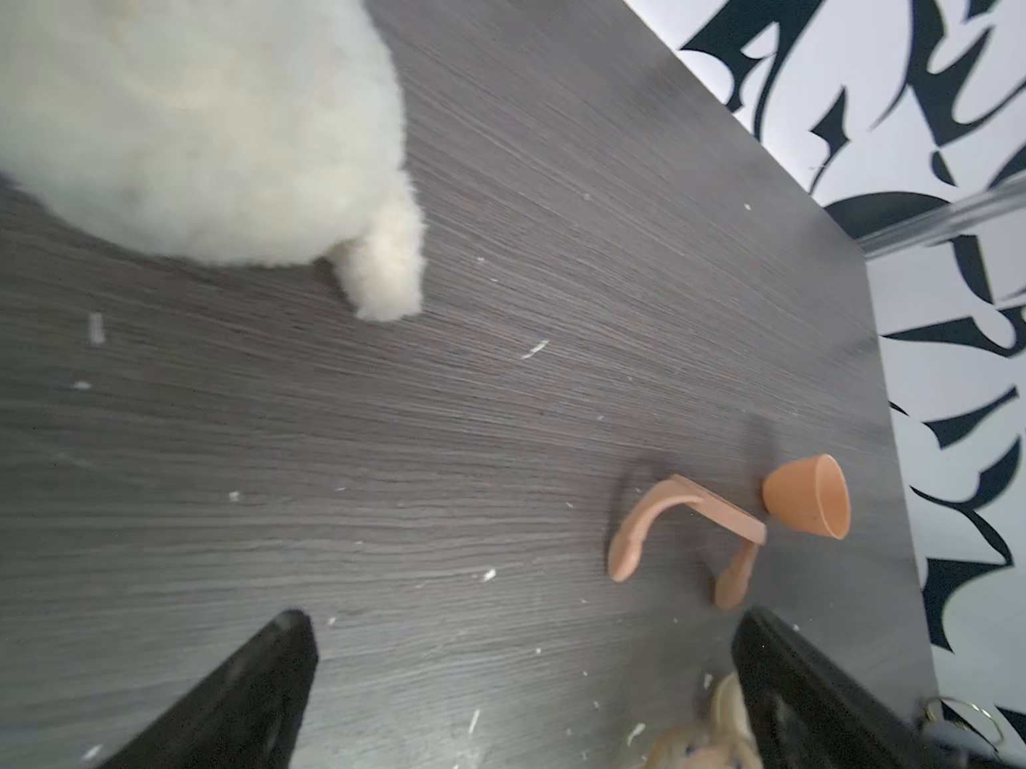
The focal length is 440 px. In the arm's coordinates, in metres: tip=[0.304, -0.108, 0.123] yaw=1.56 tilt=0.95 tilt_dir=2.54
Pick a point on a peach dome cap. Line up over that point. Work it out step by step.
Peach dome cap: pixel (810, 495)
Spot straight below the gripper: (354, 580)
Offset right in the image ≈ 0.340 m
Offset up in the image ≈ 0.036 m
Image right, in the arm's axes = (cos(yaw), sin(yaw)) = (cos(1.56), sin(1.56)) = (0.011, 1.000)
Image up, in the arm's axes = (-sin(yaw), cos(yaw)) = (-1.000, 0.011)
Move = offset right × image right + offset up × image up = 0.340 × (0.011, 1.000) + 0.036 × (-1.000, 0.011) = (-0.032, 0.340) m
Target = tip + move = (0.304, -0.108) + (-0.032, 0.340) = (0.272, 0.232) m
Length of the move = √((-0.032)² + 0.340²) = 0.342 m
Lined up before the move (within 0.02 m)? 0.342 ≥ 0.02, so no
